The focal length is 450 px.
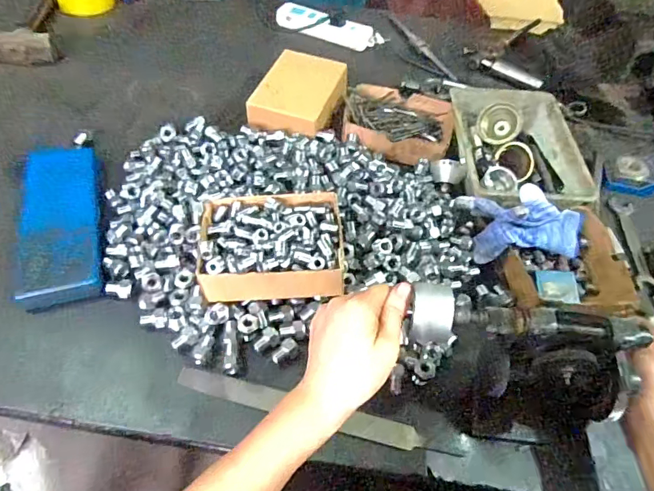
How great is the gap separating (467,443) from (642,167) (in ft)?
1.836

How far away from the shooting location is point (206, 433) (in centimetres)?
45.8

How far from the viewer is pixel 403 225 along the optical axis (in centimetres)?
56.8

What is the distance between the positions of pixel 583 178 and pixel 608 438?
356 millimetres

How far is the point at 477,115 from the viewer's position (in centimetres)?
76.1

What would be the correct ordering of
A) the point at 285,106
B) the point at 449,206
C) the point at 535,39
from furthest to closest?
1. the point at 535,39
2. the point at 285,106
3. the point at 449,206

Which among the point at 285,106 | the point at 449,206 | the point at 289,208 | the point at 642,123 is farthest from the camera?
the point at 642,123

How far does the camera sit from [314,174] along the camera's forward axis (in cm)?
65.5

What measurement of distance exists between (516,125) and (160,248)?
0.591 meters

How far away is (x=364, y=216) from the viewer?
1.970 ft

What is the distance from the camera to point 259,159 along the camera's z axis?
0.676m

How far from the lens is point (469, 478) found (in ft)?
1.485

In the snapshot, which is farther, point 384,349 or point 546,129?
point 546,129

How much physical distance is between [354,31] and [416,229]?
0.556m

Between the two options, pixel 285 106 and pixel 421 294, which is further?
pixel 285 106

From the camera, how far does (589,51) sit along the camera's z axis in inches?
36.55

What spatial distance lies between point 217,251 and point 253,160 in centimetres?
22.3

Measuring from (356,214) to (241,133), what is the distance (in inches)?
9.54

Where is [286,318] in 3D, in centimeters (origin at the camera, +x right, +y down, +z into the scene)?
(-4.7, 8.4, 51.8)

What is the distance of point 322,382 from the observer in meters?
0.340

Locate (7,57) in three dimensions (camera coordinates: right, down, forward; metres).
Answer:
(-0.574, -0.337, 0.814)

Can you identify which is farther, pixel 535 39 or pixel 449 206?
pixel 535 39

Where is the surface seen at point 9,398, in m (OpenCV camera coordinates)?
(-0.336, 0.162, 0.481)
